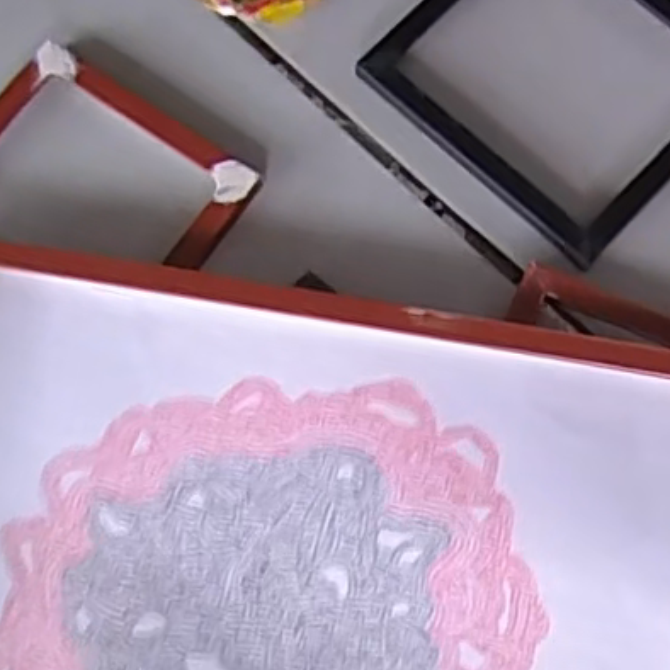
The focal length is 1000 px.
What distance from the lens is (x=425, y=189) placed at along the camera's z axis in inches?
26.87

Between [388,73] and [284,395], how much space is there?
0.764 feet

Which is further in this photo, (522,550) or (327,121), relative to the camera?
(327,121)

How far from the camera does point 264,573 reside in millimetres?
610

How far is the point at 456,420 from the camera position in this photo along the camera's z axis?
61.0 centimetres

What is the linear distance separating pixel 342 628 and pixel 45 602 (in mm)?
178

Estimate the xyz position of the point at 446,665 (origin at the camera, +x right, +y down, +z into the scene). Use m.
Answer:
(0.066, 0.194, 0.584)

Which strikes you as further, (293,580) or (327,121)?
(327,121)

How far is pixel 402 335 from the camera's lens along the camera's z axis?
2.031 ft

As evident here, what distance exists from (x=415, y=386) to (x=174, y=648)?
21.1cm

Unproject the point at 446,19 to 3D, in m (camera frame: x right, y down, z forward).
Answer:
(0.078, -0.221, 0.689)

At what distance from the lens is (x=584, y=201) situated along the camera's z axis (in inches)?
25.25

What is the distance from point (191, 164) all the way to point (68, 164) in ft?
0.276

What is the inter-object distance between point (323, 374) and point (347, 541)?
0.103 m

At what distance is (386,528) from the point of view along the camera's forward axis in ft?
1.977

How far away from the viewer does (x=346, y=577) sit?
601 mm

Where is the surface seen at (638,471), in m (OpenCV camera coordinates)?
(0.185, 0.084, 0.594)

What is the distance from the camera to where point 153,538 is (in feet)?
2.049

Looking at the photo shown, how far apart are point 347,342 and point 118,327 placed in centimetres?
14.7

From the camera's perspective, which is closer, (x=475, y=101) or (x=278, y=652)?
(x=278, y=652)

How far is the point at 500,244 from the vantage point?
65.9cm
